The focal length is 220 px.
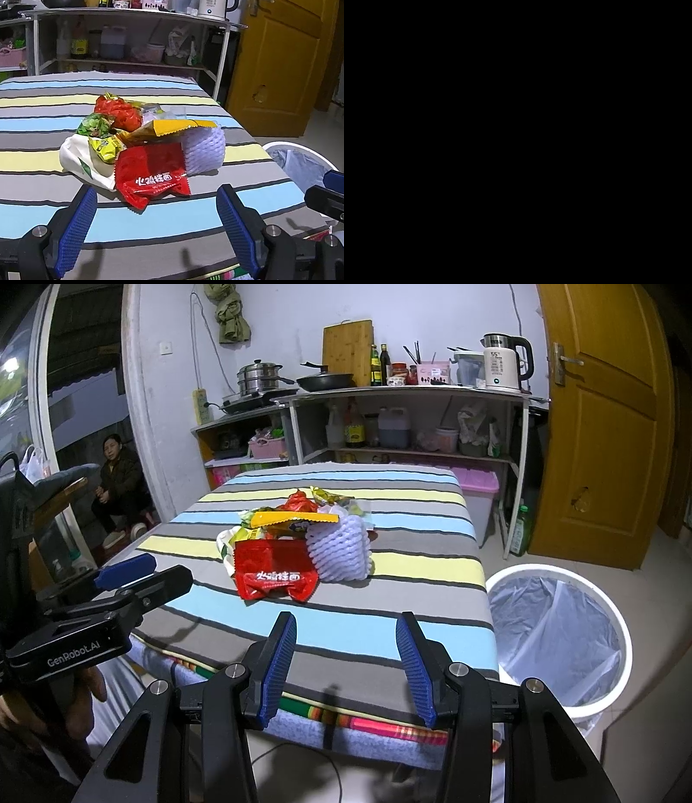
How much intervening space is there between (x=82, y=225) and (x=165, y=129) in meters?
0.133

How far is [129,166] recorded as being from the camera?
0.228 m

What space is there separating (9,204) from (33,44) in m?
1.035

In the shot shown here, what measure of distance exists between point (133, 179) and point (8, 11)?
1.190 m

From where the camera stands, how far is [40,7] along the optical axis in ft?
3.385

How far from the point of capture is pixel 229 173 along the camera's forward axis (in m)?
0.296

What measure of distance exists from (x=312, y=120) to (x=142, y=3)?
2.105 m

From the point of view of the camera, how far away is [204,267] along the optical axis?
17.0 cm

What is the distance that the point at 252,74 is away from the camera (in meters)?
1.227

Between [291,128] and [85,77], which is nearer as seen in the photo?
[85,77]

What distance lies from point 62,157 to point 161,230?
0.141 m

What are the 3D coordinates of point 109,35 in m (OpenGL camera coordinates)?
(-0.382, 0.640, -1.178)

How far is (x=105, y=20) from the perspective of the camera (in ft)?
3.874

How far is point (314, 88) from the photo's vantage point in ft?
4.541

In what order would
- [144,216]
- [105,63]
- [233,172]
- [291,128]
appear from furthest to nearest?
1. [291,128]
2. [105,63]
3. [233,172]
4. [144,216]

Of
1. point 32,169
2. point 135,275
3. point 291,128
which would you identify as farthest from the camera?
point 291,128

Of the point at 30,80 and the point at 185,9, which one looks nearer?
the point at 30,80

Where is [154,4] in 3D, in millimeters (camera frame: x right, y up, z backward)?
(-86, 740, -1018)

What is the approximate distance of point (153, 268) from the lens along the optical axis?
16.5 cm

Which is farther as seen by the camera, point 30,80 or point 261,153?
point 30,80

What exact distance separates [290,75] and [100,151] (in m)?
1.455

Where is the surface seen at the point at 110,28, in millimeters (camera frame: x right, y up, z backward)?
(-372, 684, -1161)

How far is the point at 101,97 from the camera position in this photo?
37.8 centimetres
